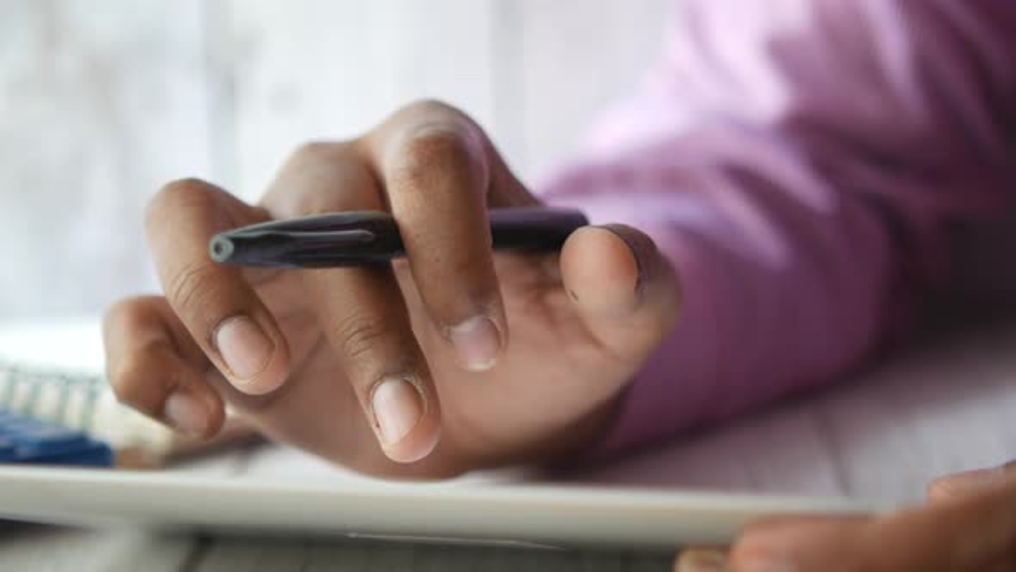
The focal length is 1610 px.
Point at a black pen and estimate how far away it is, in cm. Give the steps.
Pixel: (374, 238)
Edges: (209, 248), (588, 221)
Apparent size = sqrt((588 - 209)^2 + (248 - 221)^2) = 380 px
Actual size: about 9.3 cm
Depth = focal length * actual size / apparent size = 1610 * 9.3 / 380 = 39.4 cm
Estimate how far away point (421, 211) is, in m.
0.43
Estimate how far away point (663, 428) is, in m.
0.58
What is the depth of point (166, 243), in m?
0.44
